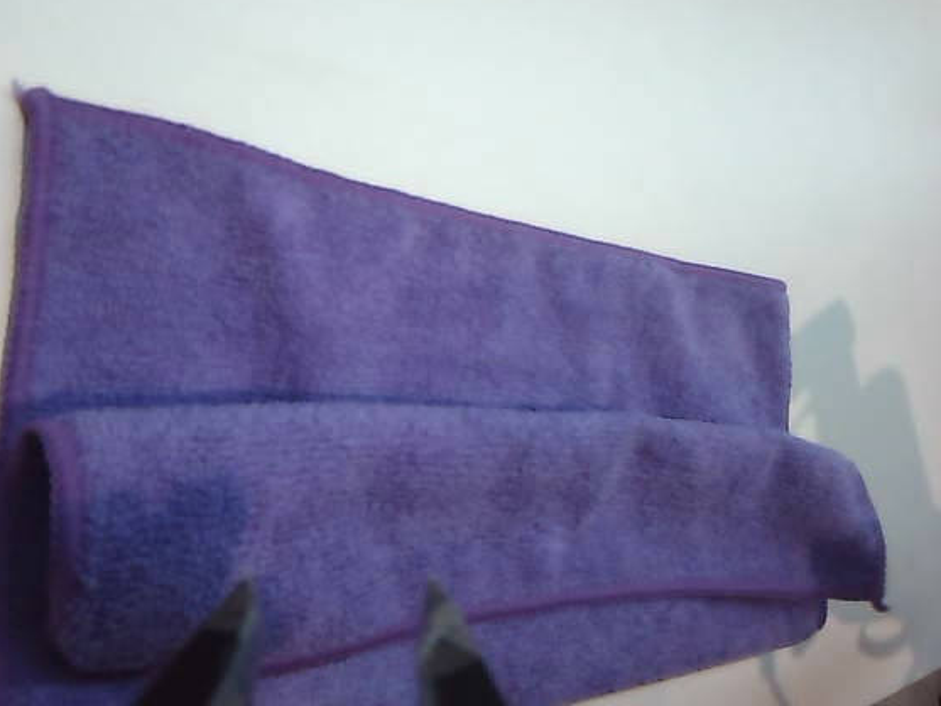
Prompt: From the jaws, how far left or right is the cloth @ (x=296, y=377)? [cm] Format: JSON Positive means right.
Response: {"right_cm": -2.2}

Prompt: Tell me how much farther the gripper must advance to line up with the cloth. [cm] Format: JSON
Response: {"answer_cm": 9.8}

